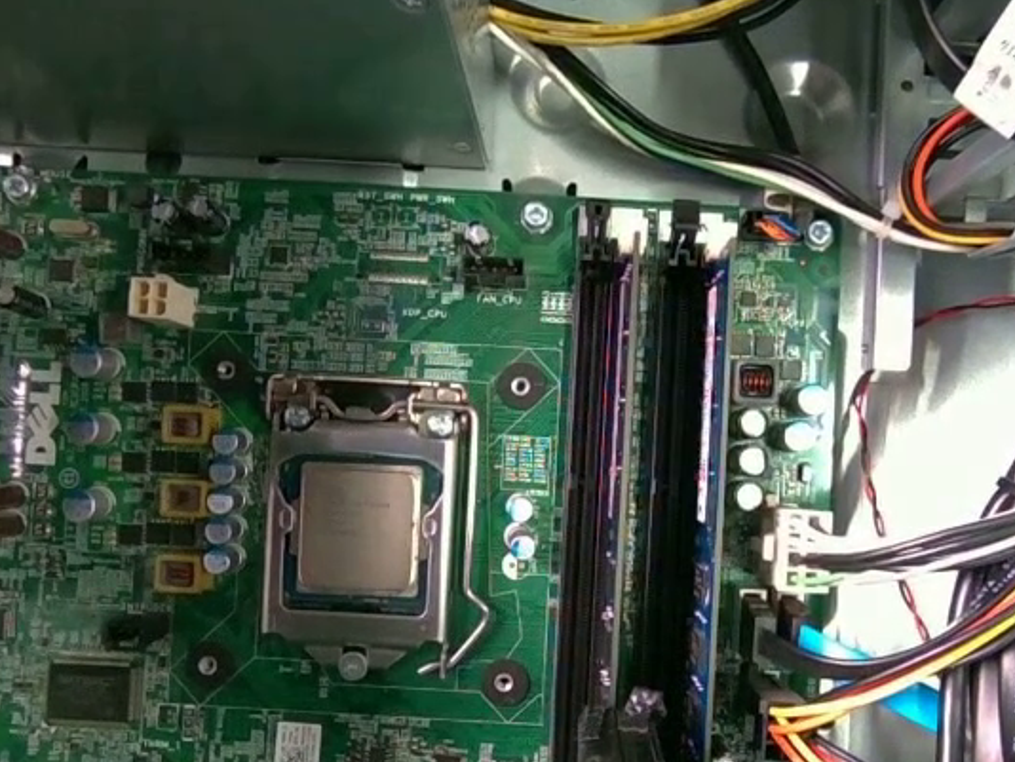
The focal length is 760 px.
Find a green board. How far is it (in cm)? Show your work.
Position in the image: (329, 278)
Endpoints: (27, 486), (560, 492)
Apparent span = √((560 − 27)² + (492 − 486)²) = 533 px
Real span ≈ 13.6 cm
Depth = focal length × real span / apparent span = 760 × 13.6 / 533 = 19.4 cm
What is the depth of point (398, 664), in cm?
19.0
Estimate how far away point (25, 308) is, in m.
0.18
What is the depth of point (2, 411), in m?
0.19
